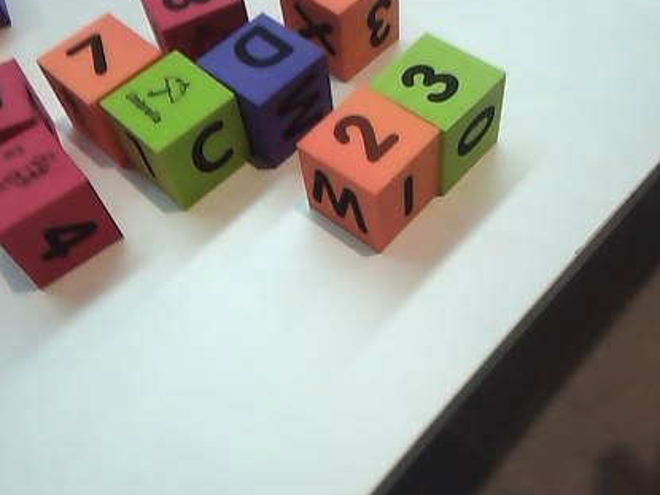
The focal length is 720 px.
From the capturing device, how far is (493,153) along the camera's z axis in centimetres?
40.0

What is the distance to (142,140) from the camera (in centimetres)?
36.5

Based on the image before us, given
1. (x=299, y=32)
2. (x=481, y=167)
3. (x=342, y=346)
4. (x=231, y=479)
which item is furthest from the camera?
(x=299, y=32)

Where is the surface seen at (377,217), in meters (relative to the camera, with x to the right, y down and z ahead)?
(0.023, -0.014, 0.345)

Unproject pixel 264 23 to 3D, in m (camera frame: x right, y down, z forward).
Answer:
(-0.036, -0.123, 0.401)

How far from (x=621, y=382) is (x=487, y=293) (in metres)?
0.82

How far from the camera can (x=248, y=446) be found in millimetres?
324

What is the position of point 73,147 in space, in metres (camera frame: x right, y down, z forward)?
(-0.152, -0.059, 0.435)

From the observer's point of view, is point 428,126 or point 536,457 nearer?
point 428,126

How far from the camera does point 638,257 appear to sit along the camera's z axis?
46.50 inches

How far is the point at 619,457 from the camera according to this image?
39.80 inches

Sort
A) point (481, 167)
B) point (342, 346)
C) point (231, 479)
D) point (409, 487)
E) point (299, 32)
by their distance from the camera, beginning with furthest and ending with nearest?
point (409, 487), point (299, 32), point (481, 167), point (342, 346), point (231, 479)

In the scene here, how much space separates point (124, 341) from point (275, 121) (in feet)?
0.45

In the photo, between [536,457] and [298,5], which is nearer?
[298,5]

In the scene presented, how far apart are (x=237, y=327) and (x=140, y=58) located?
15.6 centimetres

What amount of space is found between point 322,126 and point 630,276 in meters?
0.95

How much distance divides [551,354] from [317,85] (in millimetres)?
831

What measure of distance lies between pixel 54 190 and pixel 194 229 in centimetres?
7.4

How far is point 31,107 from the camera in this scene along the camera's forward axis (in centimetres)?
38.7

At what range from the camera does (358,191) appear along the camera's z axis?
1.116 feet

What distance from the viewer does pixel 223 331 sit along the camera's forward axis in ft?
1.17

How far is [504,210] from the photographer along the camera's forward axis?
0.38 meters

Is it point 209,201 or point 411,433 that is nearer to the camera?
point 411,433
